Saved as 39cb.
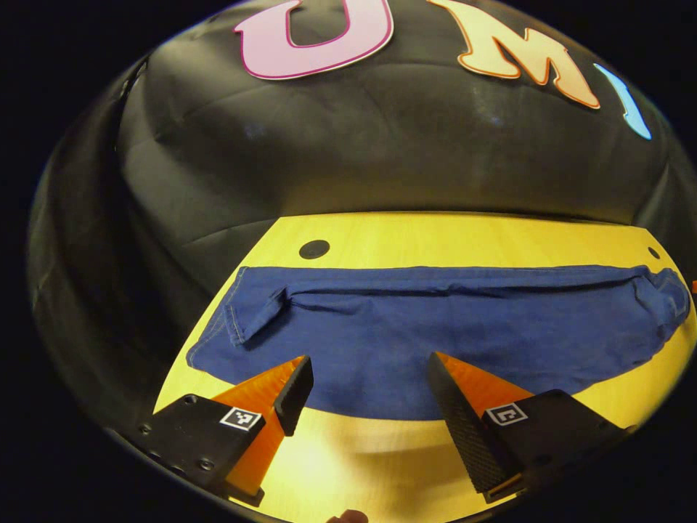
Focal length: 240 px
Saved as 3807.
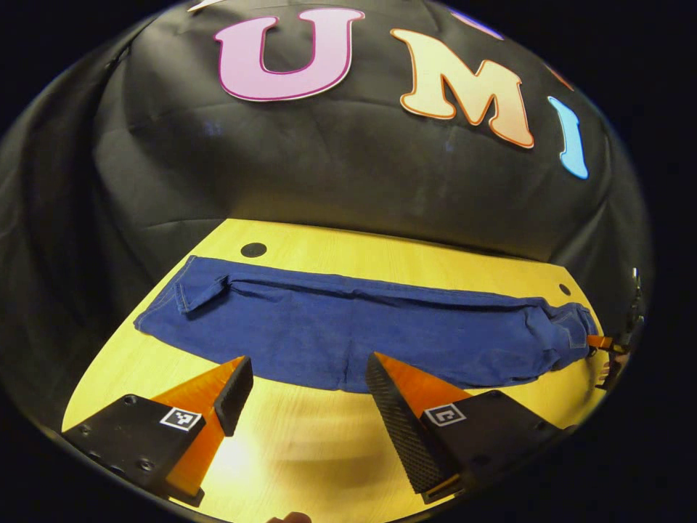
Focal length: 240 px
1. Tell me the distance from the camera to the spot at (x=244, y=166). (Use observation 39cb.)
approx. 0.428 m
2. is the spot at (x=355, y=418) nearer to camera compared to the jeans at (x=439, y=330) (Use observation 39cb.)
yes
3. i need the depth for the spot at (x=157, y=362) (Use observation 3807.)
approx. 0.221 m
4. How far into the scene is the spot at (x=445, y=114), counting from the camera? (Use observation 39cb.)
approx. 0.269 m
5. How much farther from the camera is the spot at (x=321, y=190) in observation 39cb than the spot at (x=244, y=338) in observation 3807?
0.161 m
